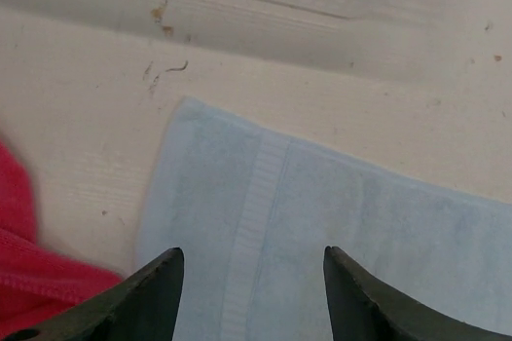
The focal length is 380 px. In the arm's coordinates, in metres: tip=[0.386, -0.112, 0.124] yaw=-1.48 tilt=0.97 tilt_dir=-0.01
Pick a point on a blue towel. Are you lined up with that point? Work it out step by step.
Blue towel: at (253, 201)
Spot straight below the gripper: (236, 246)
Error right in the image: about 0.012 m
Error up in the image: about 0.030 m
Image right, in the arm's axes = (cos(yaw), sin(yaw)) = (cos(-1.48), sin(-1.48)) = (0.091, -0.996)
Image up, in the arm's axes = (-sin(yaw), cos(yaw)) = (0.996, 0.091)
Move = error right * image right + error up * image up = 0.012 * (0.091, -0.996) + 0.030 * (0.996, 0.091) = (0.031, -0.009) m
Goal = tip + move = (0.386, -0.112) + (0.031, -0.009) = (0.417, -0.121) m
Length of the move = sqrt(0.031^2 + (-0.009)^2) = 0.032 m
Lined up (within 0.02 m)? 0.032 >= 0.02, so no
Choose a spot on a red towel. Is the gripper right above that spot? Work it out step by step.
Red towel: at (15, 284)
Spot straight below the gripper: (236, 246)
Error right in the image: about -0.118 m
Error up in the image: about -0.020 m
Image right, in the arm's axes = (cos(yaw), sin(yaw)) = (cos(-1.48), sin(-1.48)) = (0.091, -0.996)
Image up, in the arm's axes = (-sin(yaw), cos(yaw)) = (0.996, 0.091)
Move = error right * image right + error up * image up = -0.118 * (0.091, -0.996) + (-0.020) * (0.996, 0.091) = (-0.031, 0.116) m
Goal = tip + move = (0.386, -0.112) + (-0.031, 0.116) = (0.355, 0.004) m
Length of the move = sqrt((-0.031)^2 + 0.116^2) = 0.120 m
Lined up (within 0.02 m)? 0.120 >= 0.02, so no
